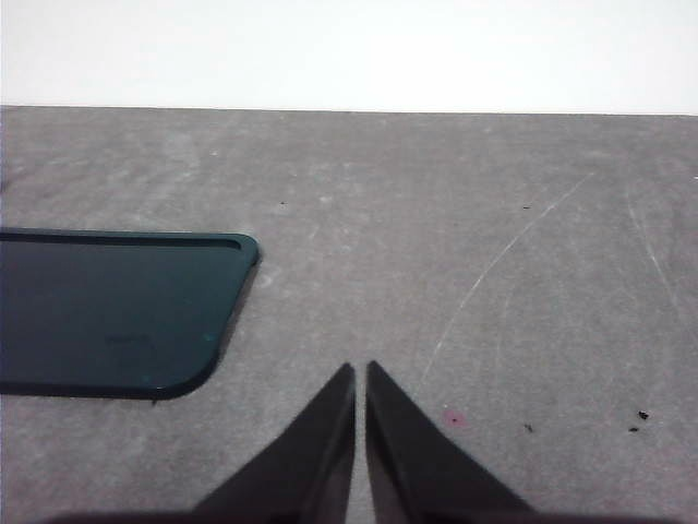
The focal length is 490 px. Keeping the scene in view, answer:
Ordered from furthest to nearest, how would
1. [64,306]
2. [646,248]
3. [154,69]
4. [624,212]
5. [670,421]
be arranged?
[154,69]
[624,212]
[646,248]
[64,306]
[670,421]

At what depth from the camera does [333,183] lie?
495 millimetres

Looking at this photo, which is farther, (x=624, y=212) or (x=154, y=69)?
(x=154, y=69)

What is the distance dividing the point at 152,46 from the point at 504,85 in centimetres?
47.0

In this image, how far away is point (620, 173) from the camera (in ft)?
1.70

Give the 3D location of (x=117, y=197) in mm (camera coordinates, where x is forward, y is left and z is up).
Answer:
(465, 226, 60)

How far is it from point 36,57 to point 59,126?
0.12m

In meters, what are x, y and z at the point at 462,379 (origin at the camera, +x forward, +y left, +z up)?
(0.276, -0.059, -0.067)

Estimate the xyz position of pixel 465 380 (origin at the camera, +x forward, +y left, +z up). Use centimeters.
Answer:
(27.5, -6.0, -6.7)

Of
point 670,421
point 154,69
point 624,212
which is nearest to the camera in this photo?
point 670,421

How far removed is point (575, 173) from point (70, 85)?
26.20 inches

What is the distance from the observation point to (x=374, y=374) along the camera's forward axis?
4.41 inches

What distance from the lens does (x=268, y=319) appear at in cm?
31.9

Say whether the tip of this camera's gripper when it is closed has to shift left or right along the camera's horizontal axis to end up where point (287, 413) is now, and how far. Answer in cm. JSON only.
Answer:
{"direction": "left", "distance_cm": 3.8}

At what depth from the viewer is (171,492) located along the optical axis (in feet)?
0.72

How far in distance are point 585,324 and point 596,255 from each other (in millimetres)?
91

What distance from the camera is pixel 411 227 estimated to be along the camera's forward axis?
420mm

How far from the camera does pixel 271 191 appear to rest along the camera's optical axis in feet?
1.57

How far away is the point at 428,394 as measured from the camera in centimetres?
26.7

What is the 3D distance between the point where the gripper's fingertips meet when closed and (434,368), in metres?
0.17

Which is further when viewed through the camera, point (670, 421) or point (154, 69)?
point (154, 69)

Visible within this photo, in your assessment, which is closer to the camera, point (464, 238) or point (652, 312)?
point (652, 312)

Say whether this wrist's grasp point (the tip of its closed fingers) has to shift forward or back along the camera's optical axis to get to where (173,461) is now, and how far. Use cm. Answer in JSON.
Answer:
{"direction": "forward", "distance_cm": 10.9}

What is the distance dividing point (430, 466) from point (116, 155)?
57.3cm

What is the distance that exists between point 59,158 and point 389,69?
1.354 feet

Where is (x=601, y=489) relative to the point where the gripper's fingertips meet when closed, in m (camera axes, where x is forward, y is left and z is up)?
(0.098, -0.108, -0.073)

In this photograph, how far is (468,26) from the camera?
0.62 meters
